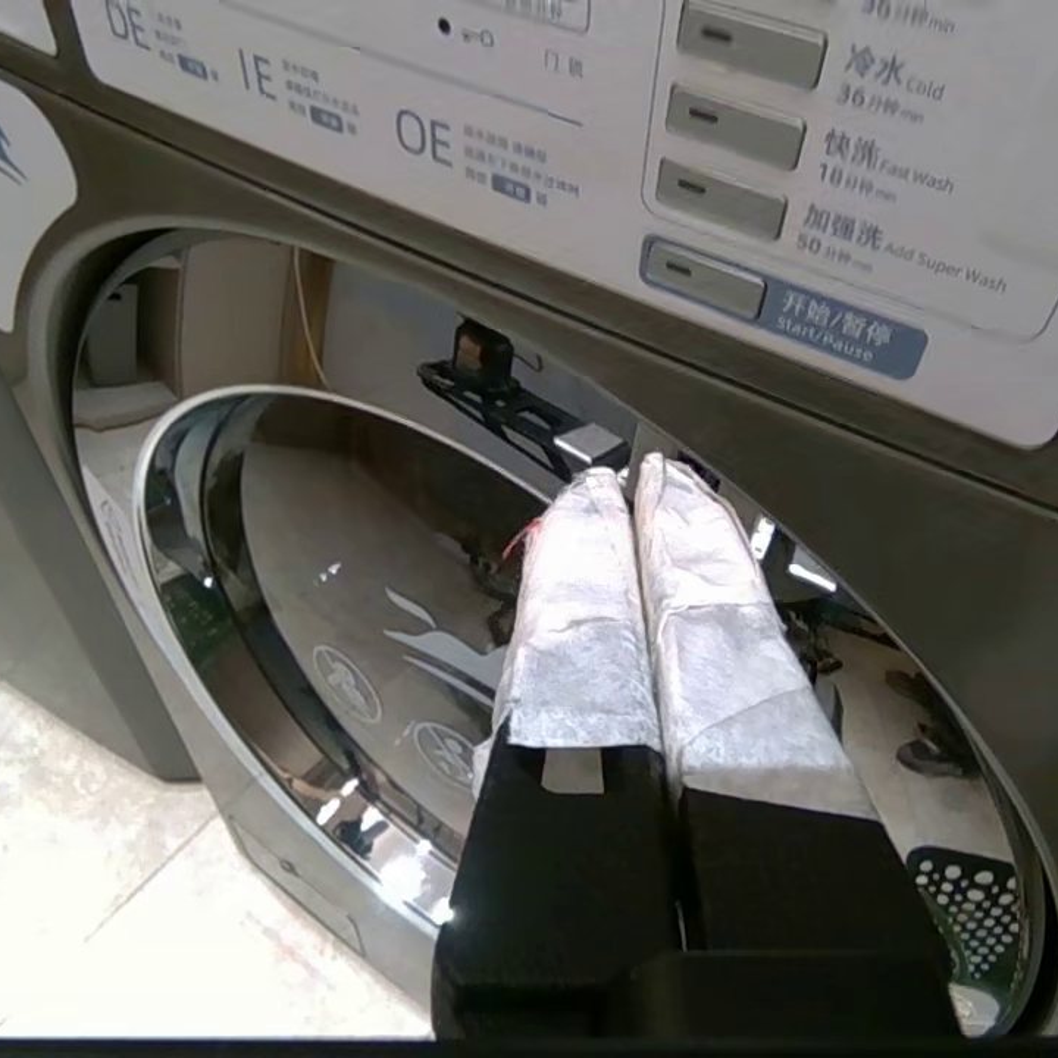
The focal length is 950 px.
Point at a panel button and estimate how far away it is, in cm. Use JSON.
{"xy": [760, 134], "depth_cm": 18.7}
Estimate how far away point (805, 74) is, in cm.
17.5
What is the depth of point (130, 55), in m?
0.27
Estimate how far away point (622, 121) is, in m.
0.20
